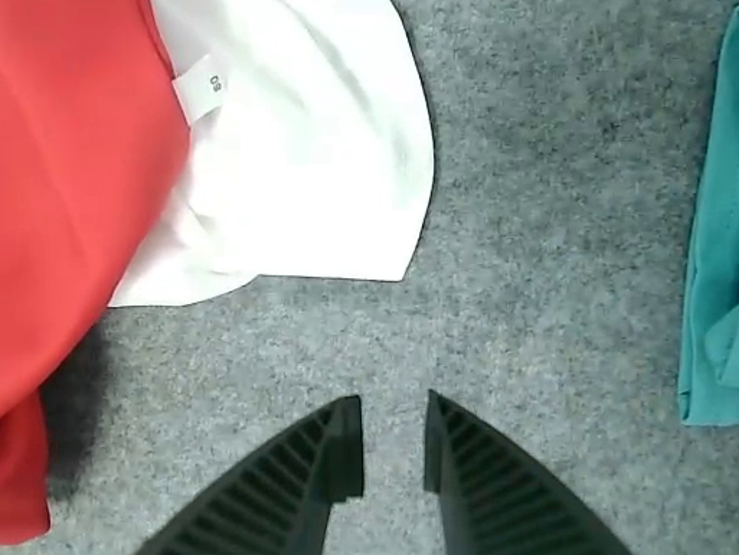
is the spot at (441,173) closer than 40 cm to the camera
Answer yes or no.

Yes

I want to know how far the spot at (599,222) is from the camera. Use centimetres.

Maybe 21.6 cm.

the camera and the white shirt at (303,146) less than 40 cm apart? Answer yes or no.

Yes

